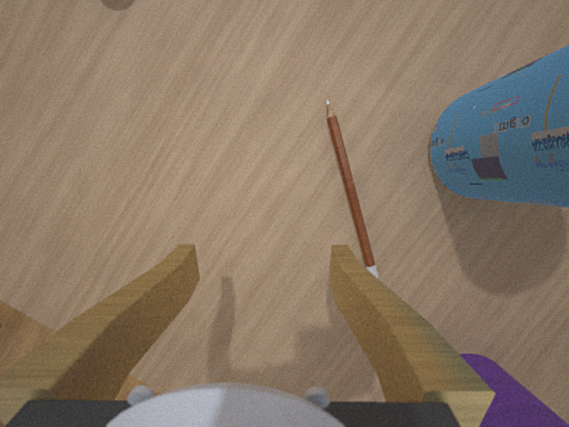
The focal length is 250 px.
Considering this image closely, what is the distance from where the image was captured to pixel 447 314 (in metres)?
0.192

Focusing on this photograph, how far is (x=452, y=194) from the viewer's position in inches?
7.10

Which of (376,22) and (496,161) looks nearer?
(496,161)

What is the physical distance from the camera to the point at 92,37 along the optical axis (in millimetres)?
164

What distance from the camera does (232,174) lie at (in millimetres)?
177

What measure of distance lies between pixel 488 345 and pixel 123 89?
1.080 feet

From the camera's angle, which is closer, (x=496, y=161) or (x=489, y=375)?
(x=496, y=161)

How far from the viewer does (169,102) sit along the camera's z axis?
17.0cm

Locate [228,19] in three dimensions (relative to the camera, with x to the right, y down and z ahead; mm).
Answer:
(-37, -127, 164)

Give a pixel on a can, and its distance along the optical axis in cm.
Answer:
(509,137), 11.2 cm

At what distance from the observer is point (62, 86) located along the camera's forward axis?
0.168m

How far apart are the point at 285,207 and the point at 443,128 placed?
11.4cm

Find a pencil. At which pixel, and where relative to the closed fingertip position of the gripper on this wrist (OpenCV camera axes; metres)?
(350, 190), offset (0.056, -0.041, 0.046)

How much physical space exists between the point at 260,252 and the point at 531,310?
0.214 m

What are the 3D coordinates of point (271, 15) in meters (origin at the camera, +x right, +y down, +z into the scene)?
(-0.008, -0.130, 0.164)

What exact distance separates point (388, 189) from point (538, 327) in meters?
0.164

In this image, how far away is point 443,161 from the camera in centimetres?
16.0

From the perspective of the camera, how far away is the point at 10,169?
175 mm
